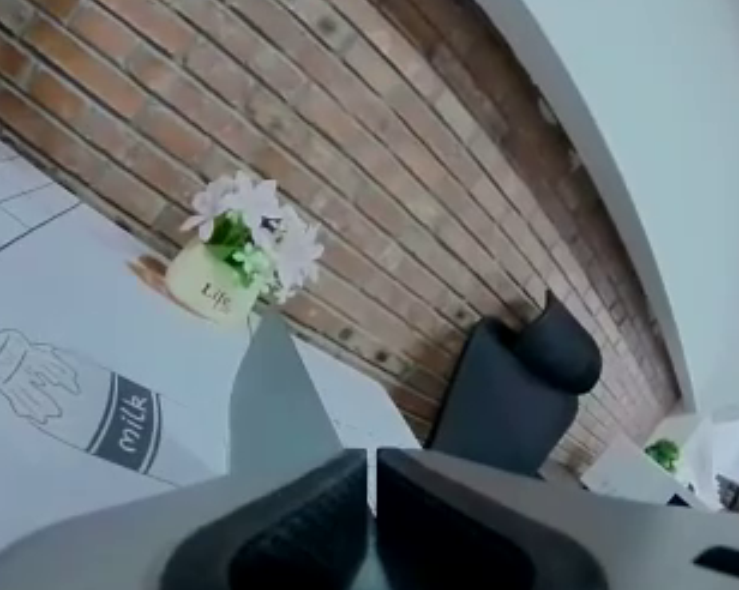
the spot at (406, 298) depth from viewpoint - 76.1cm
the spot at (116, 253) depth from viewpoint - 40.4cm
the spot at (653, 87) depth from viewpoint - 62.7cm
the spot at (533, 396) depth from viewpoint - 86.0cm
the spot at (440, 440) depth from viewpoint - 74.0cm
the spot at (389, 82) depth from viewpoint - 57.6cm
